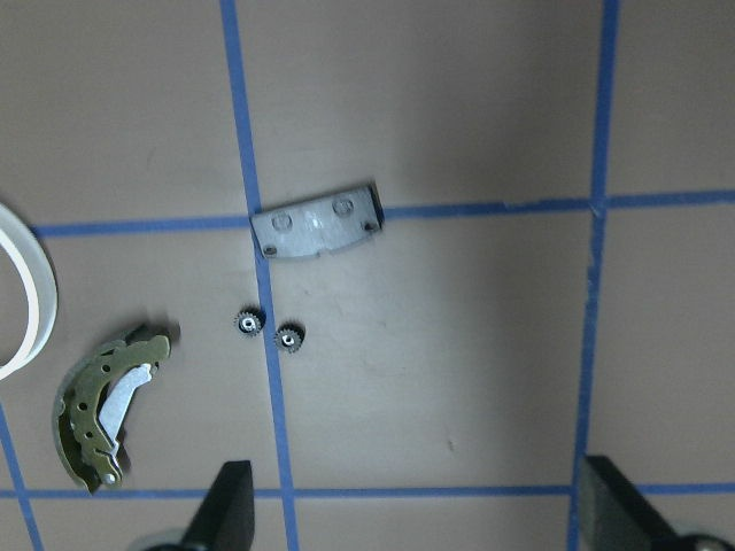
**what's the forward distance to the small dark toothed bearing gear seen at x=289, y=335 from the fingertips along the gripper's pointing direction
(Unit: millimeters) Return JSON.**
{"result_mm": 240}

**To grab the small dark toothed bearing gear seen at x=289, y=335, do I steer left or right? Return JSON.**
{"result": "left"}

